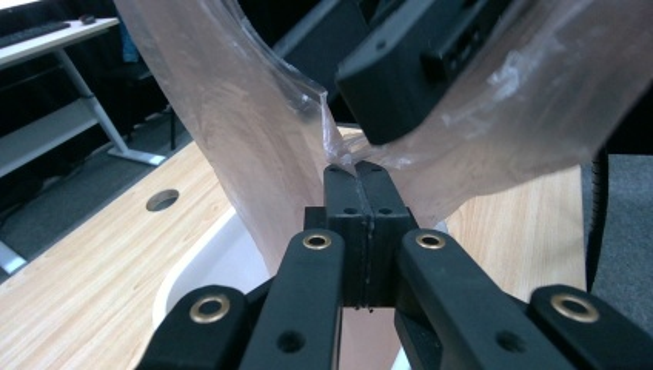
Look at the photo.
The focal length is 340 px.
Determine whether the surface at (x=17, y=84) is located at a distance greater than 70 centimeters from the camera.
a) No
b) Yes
b

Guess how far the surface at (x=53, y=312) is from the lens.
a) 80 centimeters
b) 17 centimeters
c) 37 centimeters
c

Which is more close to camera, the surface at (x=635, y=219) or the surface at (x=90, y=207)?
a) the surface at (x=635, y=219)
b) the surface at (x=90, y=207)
a

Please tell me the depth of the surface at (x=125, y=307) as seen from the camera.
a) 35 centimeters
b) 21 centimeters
a

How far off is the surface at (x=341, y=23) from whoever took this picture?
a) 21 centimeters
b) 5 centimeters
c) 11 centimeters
c

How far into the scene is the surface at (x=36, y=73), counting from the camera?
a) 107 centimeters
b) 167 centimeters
b

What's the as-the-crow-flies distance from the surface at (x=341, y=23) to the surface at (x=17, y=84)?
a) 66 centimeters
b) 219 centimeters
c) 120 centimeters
b

